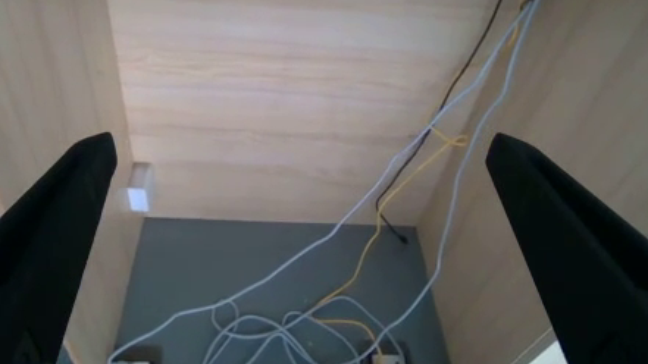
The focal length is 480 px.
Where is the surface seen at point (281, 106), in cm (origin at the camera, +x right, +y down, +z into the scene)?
(-8.7, -14.9, 101.3)

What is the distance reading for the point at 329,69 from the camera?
0.96 metres

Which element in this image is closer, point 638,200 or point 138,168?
point 638,200

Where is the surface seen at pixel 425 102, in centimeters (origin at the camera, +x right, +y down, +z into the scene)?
(20.2, -15.9, 104.6)

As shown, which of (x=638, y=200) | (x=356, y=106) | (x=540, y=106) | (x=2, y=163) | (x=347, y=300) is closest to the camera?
(x=2, y=163)

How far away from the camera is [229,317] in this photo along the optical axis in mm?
1101

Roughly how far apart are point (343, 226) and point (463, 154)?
1.148ft

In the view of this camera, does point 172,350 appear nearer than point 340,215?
Yes

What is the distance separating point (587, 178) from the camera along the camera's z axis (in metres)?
0.77

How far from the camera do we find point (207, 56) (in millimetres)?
909

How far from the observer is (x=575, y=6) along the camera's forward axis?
2.616 ft

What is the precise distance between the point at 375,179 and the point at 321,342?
38.5 cm

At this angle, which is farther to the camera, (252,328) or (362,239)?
(362,239)

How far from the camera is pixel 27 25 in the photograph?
1.722ft

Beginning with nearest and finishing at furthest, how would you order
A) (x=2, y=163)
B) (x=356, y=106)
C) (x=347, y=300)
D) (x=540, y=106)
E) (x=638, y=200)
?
(x=2, y=163), (x=638, y=200), (x=540, y=106), (x=356, y=106), (x=347, y=300)

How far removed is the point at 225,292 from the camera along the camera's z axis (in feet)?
3.71

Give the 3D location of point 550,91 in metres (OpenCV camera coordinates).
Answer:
(0.356, -0.143, 0.844)

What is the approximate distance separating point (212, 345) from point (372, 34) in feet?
2.32

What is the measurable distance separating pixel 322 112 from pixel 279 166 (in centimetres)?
17.7

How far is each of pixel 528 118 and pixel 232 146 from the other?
568 millimetres

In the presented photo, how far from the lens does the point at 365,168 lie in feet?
3.83

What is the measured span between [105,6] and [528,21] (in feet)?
2.34

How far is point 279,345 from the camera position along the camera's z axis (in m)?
1.09
